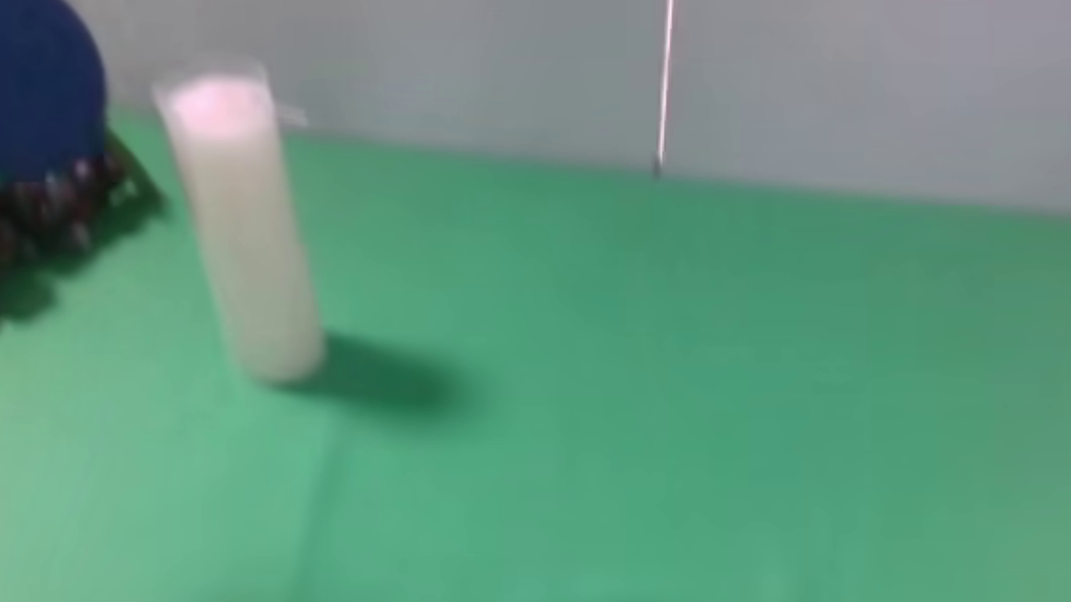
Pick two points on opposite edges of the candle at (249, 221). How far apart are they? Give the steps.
True size: about 5.0 cm
Edges: (196, 237), (295, 208)
Apparent size = sqrt((295 - 196)^2 + (237 - 208)^2) = 103 px
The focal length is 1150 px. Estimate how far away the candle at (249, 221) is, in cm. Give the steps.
Depth = focal length * true size / apparent size = 1150 * 5.0 / 103 = 55.8 cm
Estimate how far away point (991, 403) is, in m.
0.579
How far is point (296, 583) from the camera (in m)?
0.515
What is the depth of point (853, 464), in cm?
55.3
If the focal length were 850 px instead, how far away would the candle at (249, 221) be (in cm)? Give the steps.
Depth = focal length * true size / apparent size = 850 * 5.0 / 103 = 41.3 cm
